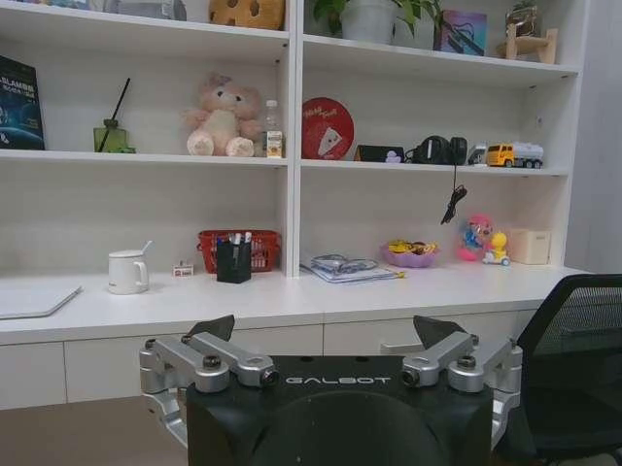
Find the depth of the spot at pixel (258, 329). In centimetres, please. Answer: 77
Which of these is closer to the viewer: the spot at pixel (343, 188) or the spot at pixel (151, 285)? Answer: spot at pixel (151, 285)
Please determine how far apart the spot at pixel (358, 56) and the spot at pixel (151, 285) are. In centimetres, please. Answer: 91
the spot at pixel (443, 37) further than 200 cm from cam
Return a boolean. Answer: False
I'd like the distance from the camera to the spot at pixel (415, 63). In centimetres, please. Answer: 121
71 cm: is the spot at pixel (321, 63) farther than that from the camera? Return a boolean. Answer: True
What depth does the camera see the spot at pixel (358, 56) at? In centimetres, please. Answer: 117
